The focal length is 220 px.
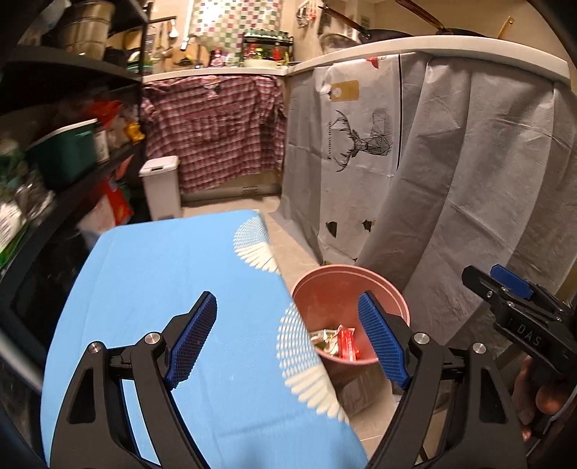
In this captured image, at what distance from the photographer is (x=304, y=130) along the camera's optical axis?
2.954ft

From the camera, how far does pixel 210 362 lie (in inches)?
9.94

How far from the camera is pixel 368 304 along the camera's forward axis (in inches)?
3.97

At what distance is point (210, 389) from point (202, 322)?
0.207m

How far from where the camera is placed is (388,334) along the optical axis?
77 millimetres

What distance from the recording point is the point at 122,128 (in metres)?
0.792

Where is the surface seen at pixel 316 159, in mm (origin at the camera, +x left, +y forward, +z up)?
(-100, 762, 269)

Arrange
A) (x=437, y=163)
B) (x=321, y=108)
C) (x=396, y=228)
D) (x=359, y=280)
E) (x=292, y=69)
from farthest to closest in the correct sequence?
(x=292, y=69), (x=321, y=108), (x=359, y=280), (x=396, y=228), (x=437, y=163)

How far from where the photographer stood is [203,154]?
1.117m

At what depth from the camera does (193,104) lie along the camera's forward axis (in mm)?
948

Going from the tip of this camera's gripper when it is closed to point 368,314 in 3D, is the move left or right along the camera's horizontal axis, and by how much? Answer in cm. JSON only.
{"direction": "right", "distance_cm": 3.9}

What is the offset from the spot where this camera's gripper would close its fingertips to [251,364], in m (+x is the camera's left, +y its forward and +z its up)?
(0.050, 0.128, -0.139)

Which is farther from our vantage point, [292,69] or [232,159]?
[232,159]

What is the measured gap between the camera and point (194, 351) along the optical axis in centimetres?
8.2

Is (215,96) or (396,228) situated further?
(215,96)

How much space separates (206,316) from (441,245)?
444 millimetres

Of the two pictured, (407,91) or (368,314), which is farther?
(407,91)

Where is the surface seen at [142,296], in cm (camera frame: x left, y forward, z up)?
(26.3, 32.4, -11.1)

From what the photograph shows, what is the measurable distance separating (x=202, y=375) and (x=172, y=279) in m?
0.202

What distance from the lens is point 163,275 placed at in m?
0.376

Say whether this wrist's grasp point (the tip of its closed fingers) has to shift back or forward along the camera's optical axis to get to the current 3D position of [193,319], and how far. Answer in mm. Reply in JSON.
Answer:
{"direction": "back", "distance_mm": 44}

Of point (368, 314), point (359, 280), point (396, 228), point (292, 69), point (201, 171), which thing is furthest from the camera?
point (201, 171)

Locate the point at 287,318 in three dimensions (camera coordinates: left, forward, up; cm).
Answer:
(0.3, 32.8, -13.0)

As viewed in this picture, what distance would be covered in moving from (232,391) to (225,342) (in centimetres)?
7.9

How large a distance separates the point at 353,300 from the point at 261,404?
1.209 ft

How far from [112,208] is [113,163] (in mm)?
187

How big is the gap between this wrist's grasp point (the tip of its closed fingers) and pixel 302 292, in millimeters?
347
